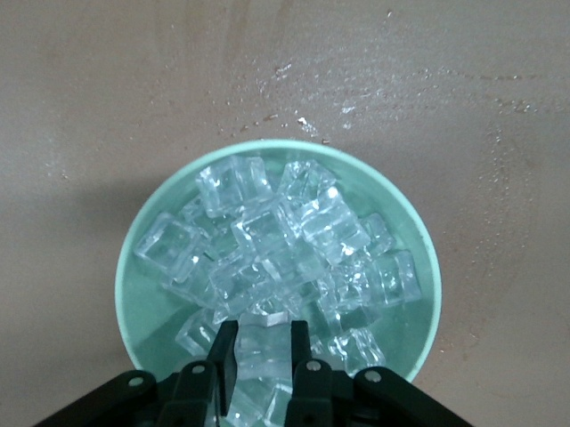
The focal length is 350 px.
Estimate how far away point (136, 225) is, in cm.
13.6
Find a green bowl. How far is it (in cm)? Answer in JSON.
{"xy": [151, 315], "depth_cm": 15.2}
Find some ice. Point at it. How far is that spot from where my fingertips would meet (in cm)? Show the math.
Where the fingertips would meet: pixel (264, 340), depth ≈ 16.4 cm
Ice: pixel (331, 227), depth ≈ 14.6 cm
Forward = object depth - fingertip depth = 14.6 - 16.4 = -1.8 cm
Right of the fingertips ≈ 3.0 cm
Down from the fingertips ≈ -5.5 cm
Straight-line distance = √(forward² + right² + down²) = √((-1.8)² + 3.0² + (-5.5)²) = 6.5 cm
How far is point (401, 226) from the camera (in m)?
0.142
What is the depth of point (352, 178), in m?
0.137
